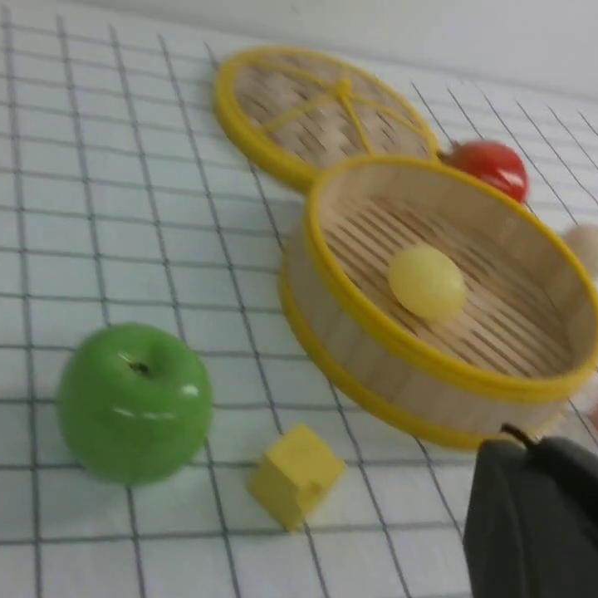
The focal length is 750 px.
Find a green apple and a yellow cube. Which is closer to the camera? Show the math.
Green apple: pixel (134, 384), depth: about 36.0 cm
Yellow cube: pixel (301, 468), depth: about 40.0 cm
Comparison: 36.0 < 40.0
Answer: green apple
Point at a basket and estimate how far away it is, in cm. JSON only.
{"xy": [537, 306], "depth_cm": 58.0}
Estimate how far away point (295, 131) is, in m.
0.657
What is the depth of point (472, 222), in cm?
60.7
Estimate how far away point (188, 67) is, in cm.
71.8
